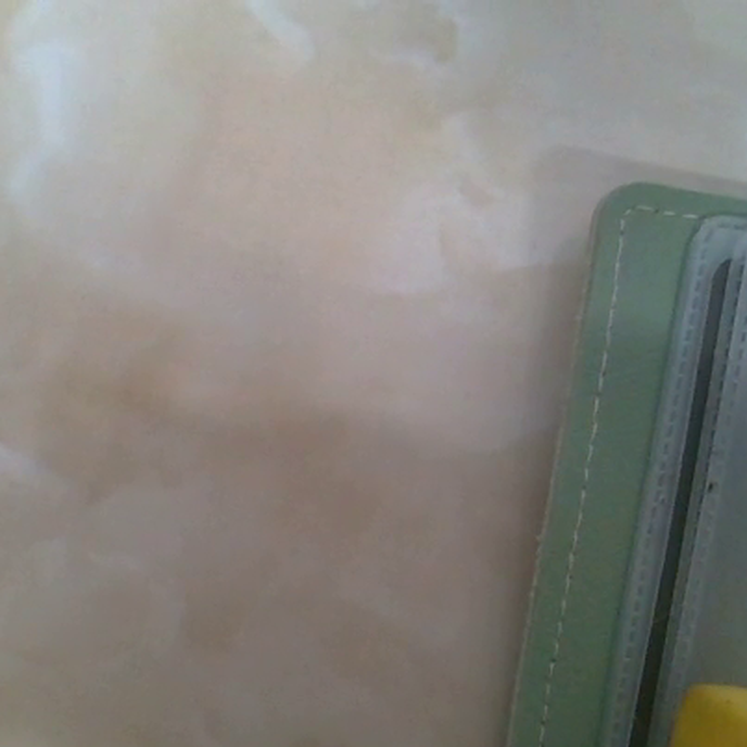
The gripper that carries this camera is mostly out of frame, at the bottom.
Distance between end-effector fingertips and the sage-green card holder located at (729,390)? 0.068 m.
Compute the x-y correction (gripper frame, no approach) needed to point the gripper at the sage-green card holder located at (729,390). Right: 0.054 m, then up: 0.038 m.
